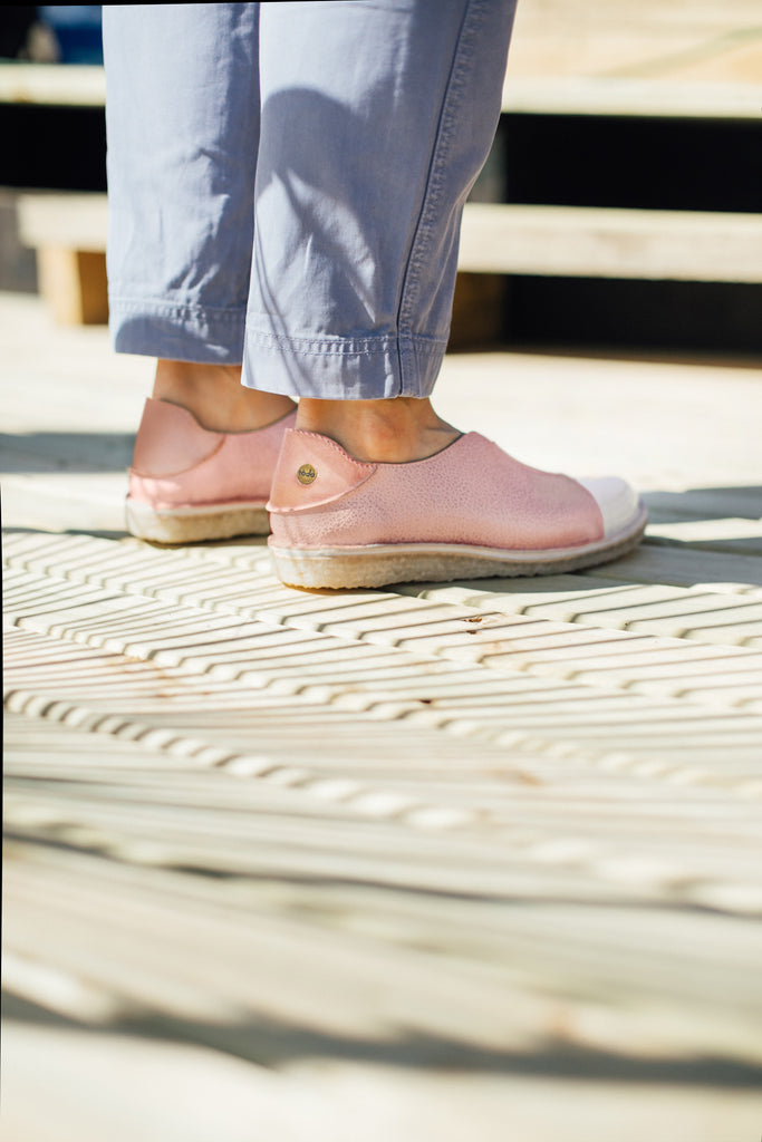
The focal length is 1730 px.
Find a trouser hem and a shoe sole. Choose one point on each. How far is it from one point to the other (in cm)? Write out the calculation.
Trouser hem: pixel (341, 367), depth: about 118.1 cm
Shoe sole: pixel (441, 563), depth: about 125.9 cm
Offset across the image: about 15.1 cm
Depth offset = 125.9 - 118.1 = 7.8 cm
Straight-line distance = sqrt(offset across the image^2 + depth offset^2) = sqrt(15.1^2 + 7.8^2) = 17.0 cm
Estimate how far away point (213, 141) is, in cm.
131.8
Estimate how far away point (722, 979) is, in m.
0.780
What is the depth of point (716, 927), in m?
0.807
